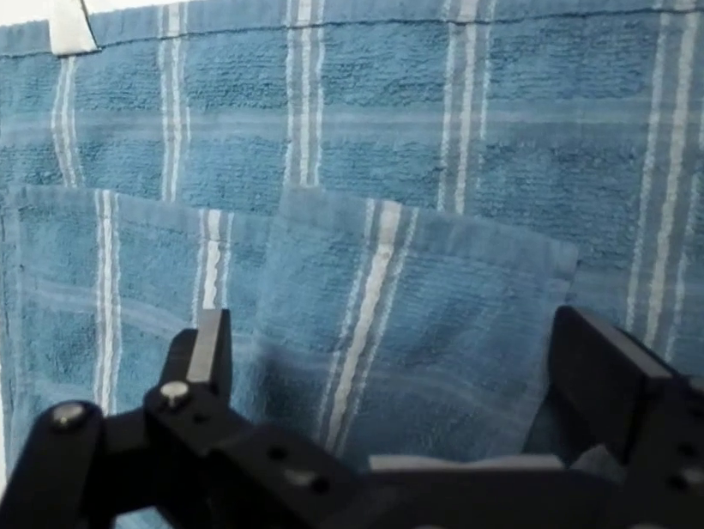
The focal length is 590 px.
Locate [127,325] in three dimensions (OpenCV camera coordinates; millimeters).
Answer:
(-100, 27, 250)

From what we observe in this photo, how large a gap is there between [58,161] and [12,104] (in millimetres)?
41

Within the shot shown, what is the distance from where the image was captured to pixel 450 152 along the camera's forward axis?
19.7 cm

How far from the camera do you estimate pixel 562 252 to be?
0.612 ft

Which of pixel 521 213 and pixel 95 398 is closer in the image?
pixel 521 213

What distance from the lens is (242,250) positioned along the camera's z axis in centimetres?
22.6

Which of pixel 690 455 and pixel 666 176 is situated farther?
pixel 666 176

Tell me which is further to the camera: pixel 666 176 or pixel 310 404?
pixel 310 404

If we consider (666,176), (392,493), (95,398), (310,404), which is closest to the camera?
(392,493)

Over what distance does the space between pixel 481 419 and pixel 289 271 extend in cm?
7.7

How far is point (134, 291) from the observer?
0.810ft

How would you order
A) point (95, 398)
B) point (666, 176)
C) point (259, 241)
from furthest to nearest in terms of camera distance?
point (95, 398) → point (259, 241) → point (666, 176)

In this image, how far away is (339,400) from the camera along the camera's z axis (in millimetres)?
199

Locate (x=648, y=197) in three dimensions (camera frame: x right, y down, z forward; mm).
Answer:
(83, -19, 179)

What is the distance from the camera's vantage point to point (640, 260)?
183 mm

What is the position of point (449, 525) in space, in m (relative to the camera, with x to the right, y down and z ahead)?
(0.012, 0.033, 0.078)

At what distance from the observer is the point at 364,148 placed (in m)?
0.208

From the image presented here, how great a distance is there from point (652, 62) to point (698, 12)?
0.051ft

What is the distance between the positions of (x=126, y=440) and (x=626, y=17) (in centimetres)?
17.2

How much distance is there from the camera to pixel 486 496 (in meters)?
0.087

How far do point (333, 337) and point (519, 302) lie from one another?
58 millimetres

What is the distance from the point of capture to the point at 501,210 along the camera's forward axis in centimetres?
19.3

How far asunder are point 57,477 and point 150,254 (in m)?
0.164
